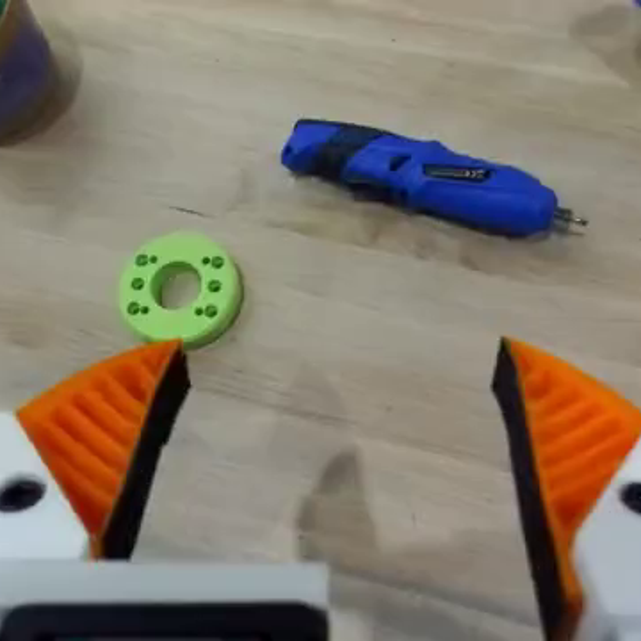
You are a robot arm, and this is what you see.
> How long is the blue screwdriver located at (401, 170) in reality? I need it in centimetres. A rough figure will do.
23 cm
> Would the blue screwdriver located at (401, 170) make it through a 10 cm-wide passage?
yes
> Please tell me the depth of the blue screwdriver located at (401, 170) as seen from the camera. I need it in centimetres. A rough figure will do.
47 cm
